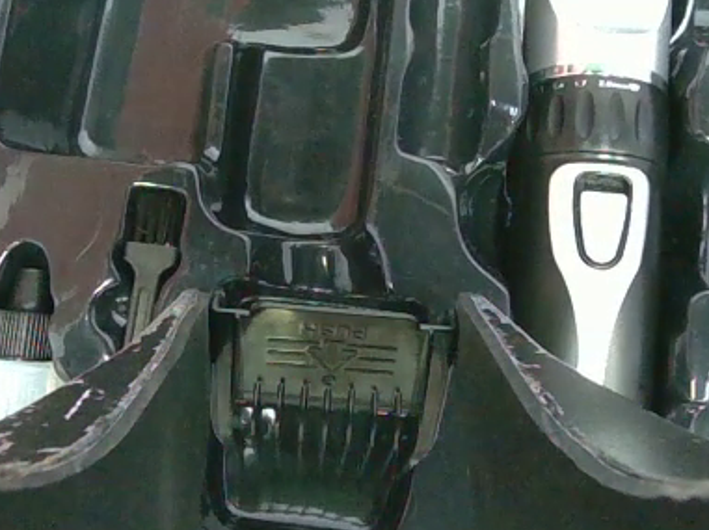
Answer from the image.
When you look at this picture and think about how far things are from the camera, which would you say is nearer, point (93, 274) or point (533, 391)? Point (533, 391).
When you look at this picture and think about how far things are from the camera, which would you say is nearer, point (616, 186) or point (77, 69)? Point (616, 186).
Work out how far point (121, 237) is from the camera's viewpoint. Approximately 17.9 cm.
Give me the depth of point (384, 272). Approximately 17.7 cm.
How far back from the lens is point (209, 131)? Approximately 19.8 cm.
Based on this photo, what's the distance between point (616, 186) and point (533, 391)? Approximately 9.8 cm.
